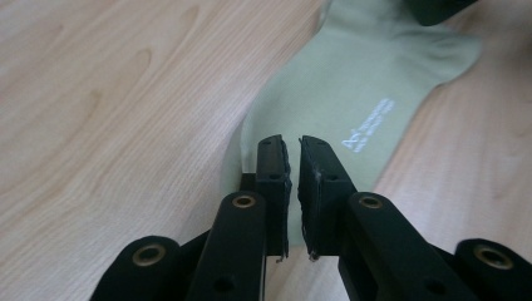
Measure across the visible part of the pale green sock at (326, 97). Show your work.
Actual size ≈ 8.1 cm
Endpoints: (286, 65), (393, 151)
Apparent size = √((393 - 286)² + (151 - 65)²) = 137 px
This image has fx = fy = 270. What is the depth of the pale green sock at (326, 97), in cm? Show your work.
Distance from the camera = focal length · actual size / apparent size = 270 · 8.1 / 137 = 16.0 cm
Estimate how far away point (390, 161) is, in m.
0.153
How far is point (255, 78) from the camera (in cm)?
17.4
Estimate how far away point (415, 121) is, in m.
0.164
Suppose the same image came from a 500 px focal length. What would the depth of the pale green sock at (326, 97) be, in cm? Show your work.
Distance from the camera = focal length · actual size / apparent size = 500 · 8.1 / 137 = 29.6 cm
